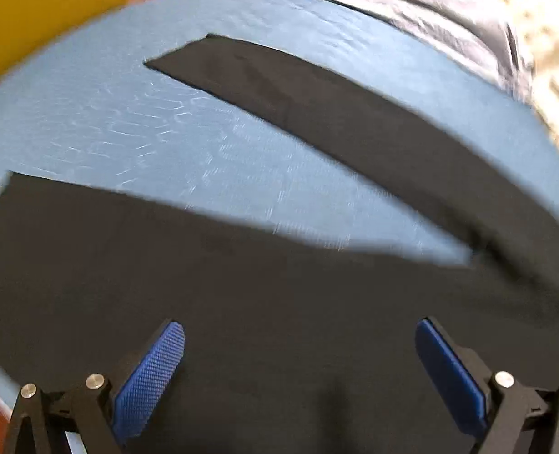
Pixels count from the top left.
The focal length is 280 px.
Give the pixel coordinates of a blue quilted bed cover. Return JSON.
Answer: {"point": [229, 157]}
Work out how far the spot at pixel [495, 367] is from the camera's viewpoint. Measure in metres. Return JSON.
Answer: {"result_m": 0.177}
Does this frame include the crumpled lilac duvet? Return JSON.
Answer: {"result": false}
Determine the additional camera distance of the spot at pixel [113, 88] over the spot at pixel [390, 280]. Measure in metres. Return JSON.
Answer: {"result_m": 0.089}
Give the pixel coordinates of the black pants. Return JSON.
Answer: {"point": [283, 307]}
